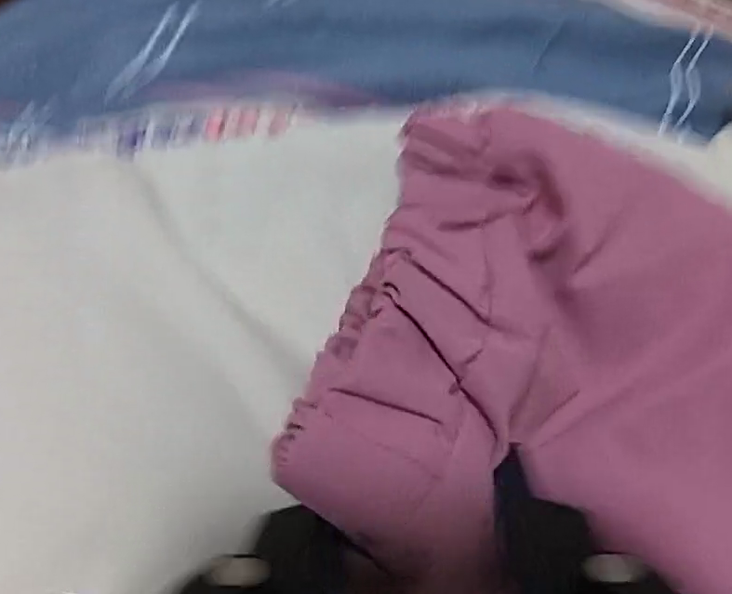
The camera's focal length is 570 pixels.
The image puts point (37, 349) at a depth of 0.123 meters.
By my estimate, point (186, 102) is 0.252 meters from the camera.
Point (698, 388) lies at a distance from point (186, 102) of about 0.240 meters.
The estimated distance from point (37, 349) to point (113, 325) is 0.021 meters.
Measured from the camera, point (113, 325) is 0.127 meters away.
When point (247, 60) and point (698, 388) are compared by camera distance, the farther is point (247, 60).
